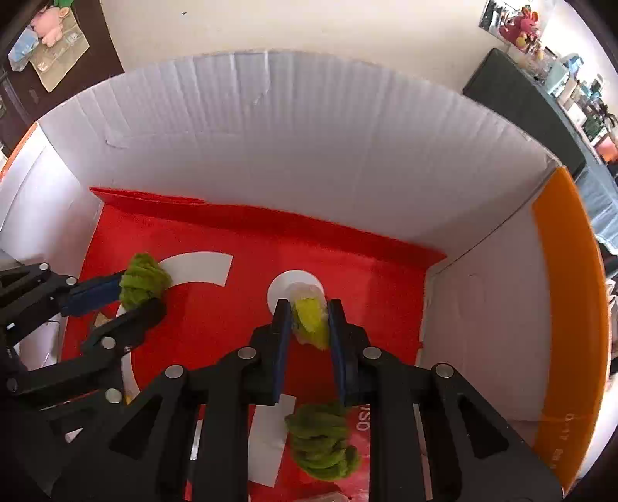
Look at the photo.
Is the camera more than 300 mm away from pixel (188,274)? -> no
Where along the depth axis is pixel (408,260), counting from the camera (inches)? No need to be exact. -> Looks like 5 in.
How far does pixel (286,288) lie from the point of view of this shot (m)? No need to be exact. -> 0.13 m or so.
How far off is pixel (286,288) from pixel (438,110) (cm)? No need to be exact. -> Somewhere around 12 cm.
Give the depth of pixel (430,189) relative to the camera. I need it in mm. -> The depth is 95 mm.
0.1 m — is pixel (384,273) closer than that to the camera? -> no
